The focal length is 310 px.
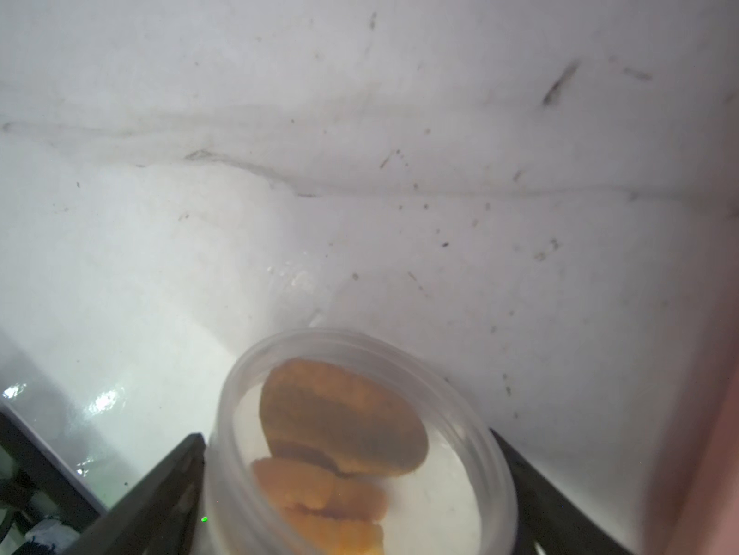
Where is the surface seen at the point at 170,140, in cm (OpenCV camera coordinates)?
(-6.9, -4.4, 9.9)

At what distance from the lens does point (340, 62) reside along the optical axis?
8.3 centimetres

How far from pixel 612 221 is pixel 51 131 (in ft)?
0.627

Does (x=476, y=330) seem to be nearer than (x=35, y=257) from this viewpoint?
Yes

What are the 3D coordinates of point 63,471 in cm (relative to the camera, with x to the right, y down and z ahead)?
(-17.9, 10.6, 16.5)

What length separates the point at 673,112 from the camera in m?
0.073

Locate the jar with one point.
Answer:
(229, 433)

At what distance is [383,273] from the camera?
0.095 m

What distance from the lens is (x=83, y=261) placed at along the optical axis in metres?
0.121

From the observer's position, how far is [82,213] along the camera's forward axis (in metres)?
0.115

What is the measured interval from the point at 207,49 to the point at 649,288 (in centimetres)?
13.5

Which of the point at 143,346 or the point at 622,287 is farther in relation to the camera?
the point at 143,346

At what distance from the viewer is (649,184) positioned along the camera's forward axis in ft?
0.254

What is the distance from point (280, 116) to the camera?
0.090 metres

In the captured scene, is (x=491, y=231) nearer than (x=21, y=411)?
Yes

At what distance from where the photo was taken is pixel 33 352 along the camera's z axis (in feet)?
0.479

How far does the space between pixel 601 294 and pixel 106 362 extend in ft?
0.622
